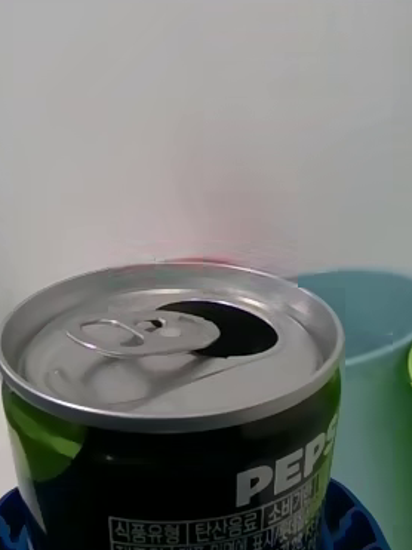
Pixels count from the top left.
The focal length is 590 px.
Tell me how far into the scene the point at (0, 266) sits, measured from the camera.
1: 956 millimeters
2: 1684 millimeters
1

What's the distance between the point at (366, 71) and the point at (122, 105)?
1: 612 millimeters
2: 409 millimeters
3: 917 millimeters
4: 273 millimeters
4

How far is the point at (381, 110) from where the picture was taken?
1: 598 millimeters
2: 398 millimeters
2

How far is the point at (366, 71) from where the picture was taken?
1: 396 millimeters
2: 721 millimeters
1

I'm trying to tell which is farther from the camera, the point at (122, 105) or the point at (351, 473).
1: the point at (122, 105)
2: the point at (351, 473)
1

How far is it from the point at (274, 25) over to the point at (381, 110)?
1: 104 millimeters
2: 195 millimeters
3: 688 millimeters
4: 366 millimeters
1

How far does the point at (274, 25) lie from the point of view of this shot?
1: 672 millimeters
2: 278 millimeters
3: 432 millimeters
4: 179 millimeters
3

